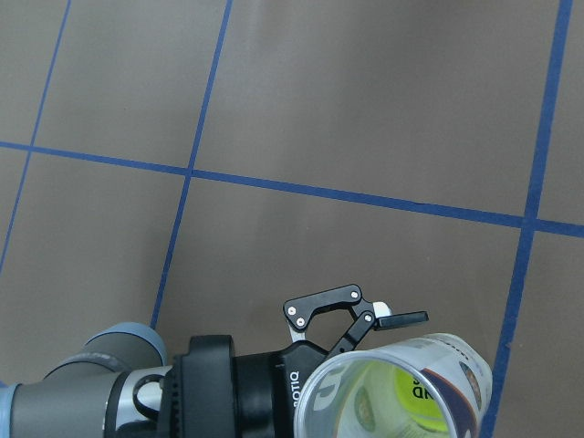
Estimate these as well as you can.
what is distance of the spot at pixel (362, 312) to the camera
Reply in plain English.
About 29.6 cm from the camera.
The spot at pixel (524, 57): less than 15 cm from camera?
no
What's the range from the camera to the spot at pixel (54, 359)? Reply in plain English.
The spot at pixel (54, 359) sits about 64.6 cm away.
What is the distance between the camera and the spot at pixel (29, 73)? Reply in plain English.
Its depth is about 81.1 cm.
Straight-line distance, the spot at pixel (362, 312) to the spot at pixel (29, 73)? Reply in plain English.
Straight line: 83.3 cm.
